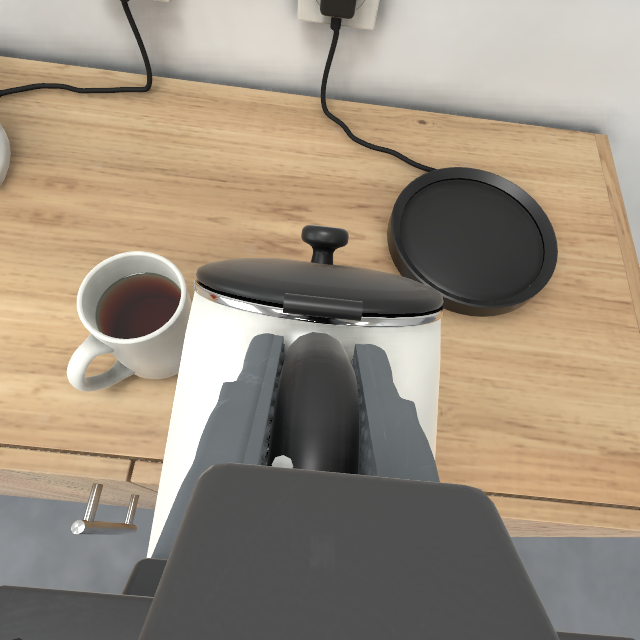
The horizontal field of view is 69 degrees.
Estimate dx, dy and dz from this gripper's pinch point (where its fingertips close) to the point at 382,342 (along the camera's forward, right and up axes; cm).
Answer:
(1.1, 2.5, 0.6)

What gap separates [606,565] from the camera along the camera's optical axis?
1134mm

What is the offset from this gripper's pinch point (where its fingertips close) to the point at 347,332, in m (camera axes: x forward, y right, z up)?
(0.006, 0.011, 0.010)

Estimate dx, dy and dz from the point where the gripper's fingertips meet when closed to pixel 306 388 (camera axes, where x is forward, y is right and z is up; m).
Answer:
(-0.047, -0.002, -0.003)

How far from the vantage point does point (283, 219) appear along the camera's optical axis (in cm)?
51.1

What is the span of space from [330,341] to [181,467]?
9.5cm

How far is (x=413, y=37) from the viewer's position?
53.0 centimetres

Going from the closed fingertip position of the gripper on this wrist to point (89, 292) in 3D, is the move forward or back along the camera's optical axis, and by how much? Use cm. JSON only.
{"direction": "forward", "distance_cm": 19.4}

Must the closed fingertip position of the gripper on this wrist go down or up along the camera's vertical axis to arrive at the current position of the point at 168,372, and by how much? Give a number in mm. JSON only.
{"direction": "down", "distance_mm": 32}

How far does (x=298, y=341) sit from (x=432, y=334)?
0.067 m

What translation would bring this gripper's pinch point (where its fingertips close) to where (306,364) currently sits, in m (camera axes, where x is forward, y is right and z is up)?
(-0.038, -0.003, 0.002)

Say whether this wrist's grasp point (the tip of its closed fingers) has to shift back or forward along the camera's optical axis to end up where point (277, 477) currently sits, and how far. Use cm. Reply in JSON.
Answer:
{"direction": "back", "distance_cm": 12.1}

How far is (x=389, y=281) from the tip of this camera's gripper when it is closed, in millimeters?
59

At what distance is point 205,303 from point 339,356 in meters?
0.079

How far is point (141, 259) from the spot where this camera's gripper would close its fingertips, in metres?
0.259

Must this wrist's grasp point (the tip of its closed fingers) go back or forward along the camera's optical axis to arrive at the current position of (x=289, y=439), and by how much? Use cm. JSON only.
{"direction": "back", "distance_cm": 5.4}

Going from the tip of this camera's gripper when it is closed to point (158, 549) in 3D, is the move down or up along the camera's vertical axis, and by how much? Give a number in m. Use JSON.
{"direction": "down", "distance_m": 0.023}

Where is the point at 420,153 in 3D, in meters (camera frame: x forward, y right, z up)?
(0.569, 0.123, 0.203)

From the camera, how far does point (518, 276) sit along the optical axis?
485 mm

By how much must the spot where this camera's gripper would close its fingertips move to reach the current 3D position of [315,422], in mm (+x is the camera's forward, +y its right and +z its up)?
(-54, 0, -11)
